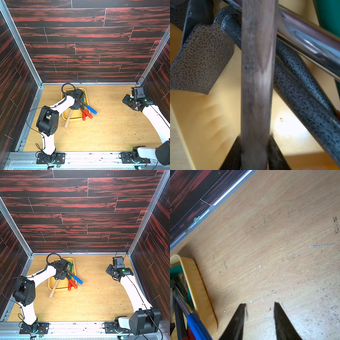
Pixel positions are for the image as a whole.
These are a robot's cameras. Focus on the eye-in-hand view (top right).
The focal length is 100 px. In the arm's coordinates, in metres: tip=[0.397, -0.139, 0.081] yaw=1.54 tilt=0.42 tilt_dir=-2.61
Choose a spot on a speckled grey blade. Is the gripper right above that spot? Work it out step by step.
Speckled grey blade: pixel (199, 62)
Going straight down, the gripper lands at: (262, 112)
Offset right in the image: about -0.075 m
Offset up in the image: about 0.076 m
Image right, in the arm's axes = (cos(yaw), sin(yaw)) = (cos(1.54), sin(1.54)) = (0.031, 1.000)
Image up, in the arm's axes = (-sin(yaw), cos(yaw)) = (-1.000, 0.031)
Move = offset right * image right + offset up * image up = -0.075 * (0.031, 1.000) + 0.076 * (-1.000, 0.031) = (-0.078, -0.073) m
New position = tip + move = (0.397, -0.139) + (-0.078, -0.073) = (0.319, -0.212) m
Distance to move = sqrt((-0.078)^2 + (-0.073)^2) = 0.107 m
Lined up (within 0.02 m)? 0.107 >= 0.02, so no
